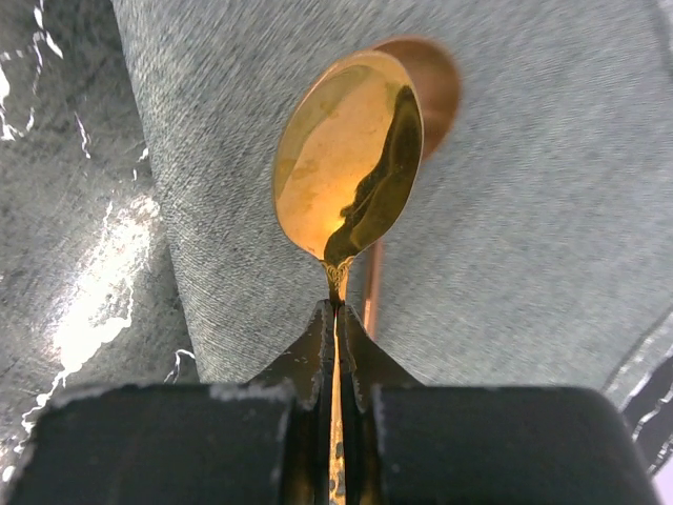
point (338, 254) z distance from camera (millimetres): 129
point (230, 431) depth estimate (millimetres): 31
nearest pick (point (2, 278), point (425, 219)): point (2, 278)
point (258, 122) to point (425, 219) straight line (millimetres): 77
